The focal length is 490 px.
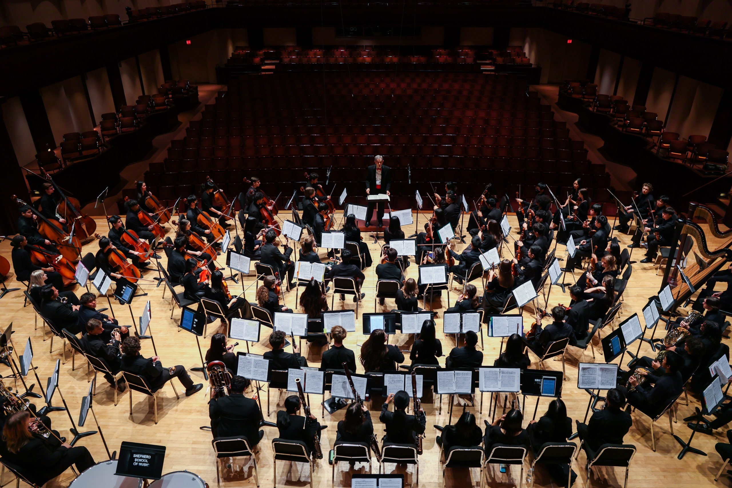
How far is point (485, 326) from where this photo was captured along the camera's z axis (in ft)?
25.0

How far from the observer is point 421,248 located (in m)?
9.06

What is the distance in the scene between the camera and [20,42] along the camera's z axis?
40.7 ft

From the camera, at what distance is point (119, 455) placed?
4.34m

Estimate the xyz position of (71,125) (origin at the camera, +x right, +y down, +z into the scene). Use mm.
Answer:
(-9747, -3912, 16281)

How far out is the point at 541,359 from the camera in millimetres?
6363

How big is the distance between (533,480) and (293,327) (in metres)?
3.16

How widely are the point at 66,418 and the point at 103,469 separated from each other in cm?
217

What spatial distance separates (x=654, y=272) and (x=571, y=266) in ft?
5.77

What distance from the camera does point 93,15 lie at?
54.7ft

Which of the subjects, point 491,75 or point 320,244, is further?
point 491,75

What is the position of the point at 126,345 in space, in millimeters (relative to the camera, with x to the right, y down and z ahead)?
(-2721, 1150, 5598)

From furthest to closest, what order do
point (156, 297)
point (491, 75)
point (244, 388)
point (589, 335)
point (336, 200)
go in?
point (491, 75) > point (336, 200) > point (156, 297) > point (589, 335) > point (244, 388)

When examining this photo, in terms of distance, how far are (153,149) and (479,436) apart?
47.4ft

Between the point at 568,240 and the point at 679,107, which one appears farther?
the point at 679,107

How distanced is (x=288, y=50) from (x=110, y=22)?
9.82m

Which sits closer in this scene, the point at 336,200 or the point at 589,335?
the point at 589,335

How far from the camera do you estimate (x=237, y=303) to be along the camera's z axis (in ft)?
22.4

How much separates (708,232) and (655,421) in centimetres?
676

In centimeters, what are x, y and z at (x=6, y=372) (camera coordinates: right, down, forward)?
(-504, 181, 691)

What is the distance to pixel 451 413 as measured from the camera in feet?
19.7

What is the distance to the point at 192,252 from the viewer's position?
339 inches

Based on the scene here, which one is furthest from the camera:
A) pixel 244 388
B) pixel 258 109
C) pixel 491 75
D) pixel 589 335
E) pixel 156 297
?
pixel 491 75
